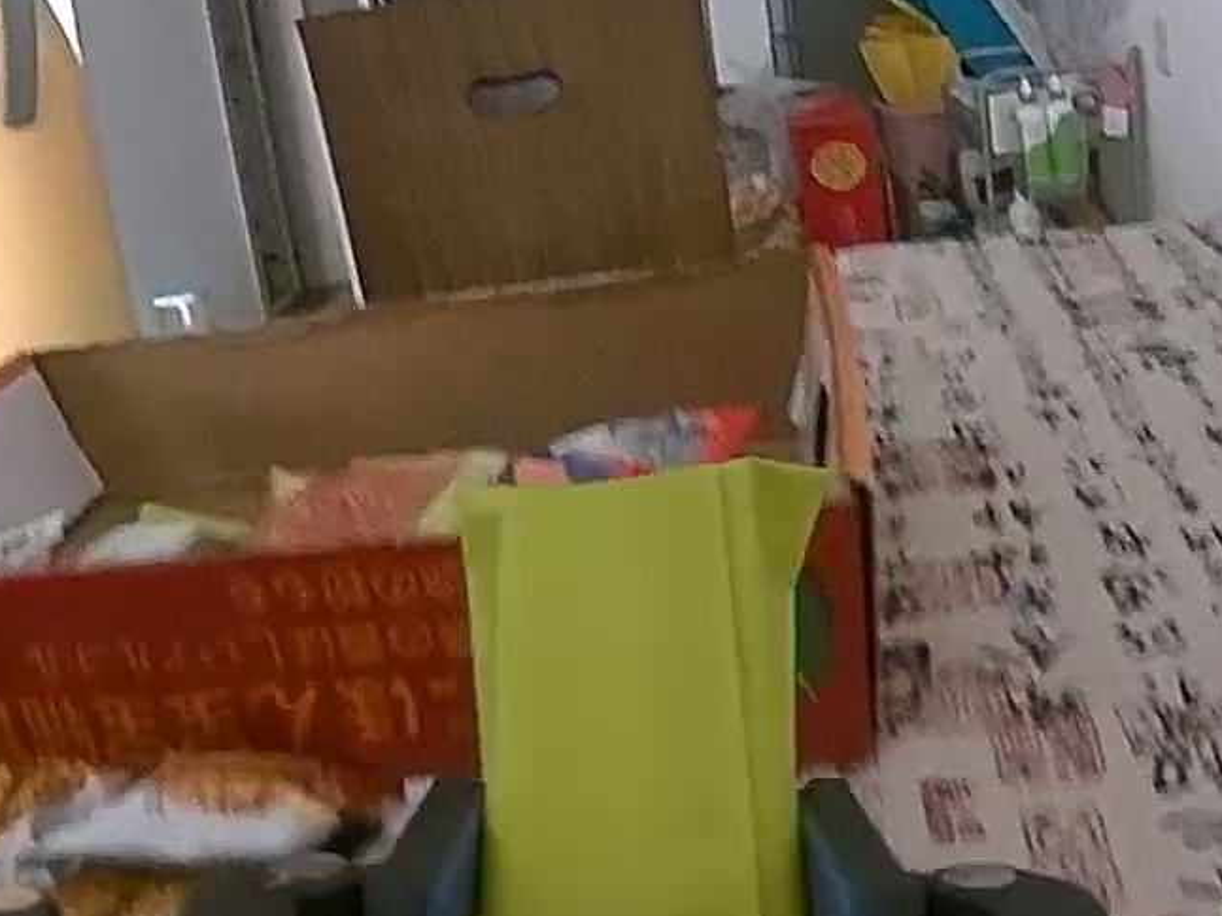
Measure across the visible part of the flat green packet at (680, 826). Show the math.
Physical size: about 2.8 cm
Endpoints: (484, 826), (801, 826)
Size in pixels = 801 - 484 = 317 px
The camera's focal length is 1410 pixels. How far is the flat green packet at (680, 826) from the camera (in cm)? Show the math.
Distance from the camera = focal length * physical size / size in pixels = 1410 * 2.8 / 317 = 12.5 cm
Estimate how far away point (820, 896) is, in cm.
10.8
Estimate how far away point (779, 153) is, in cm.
210.0
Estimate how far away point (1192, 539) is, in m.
0.406
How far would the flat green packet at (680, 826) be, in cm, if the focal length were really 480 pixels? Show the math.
Distance from the camera = focal length * physical size / size in pixels = 480 * 2.8 / 317 = 4.2 cm
